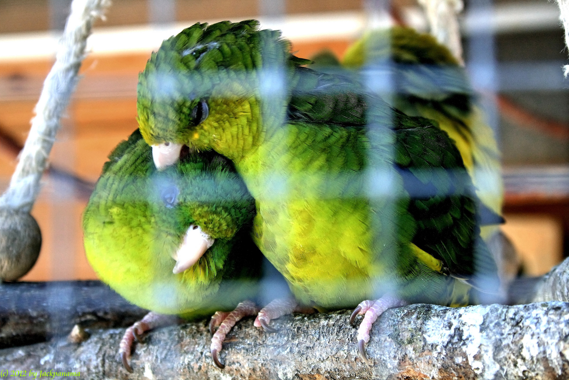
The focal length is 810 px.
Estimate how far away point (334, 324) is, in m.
0.221
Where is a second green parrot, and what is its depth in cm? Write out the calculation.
Pixel: (173, 239)
Edge pixels: (113, 150), (231, 324)
Apparent span = √((231 - 113)² + (324 - 150)²) = 210 px
Actual span ≈ 6.0 cm
Depth = focal length × actual span / apparent span = 810 × 6.0 / 210 = 23.1 cm
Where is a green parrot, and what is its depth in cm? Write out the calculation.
Pixel: (319, 171)
Edge pixels: (163, 45), (470, 290)
Apparent span = √((470 - 163)² + (290 - 45)²) = 393 px
Actual span ≈ 11.0 cm
Depth = focal length × actual span / apparent span = 810 × 11.0 / 393 = 22.7 cm
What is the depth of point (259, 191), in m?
0.224
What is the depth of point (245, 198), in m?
0.231
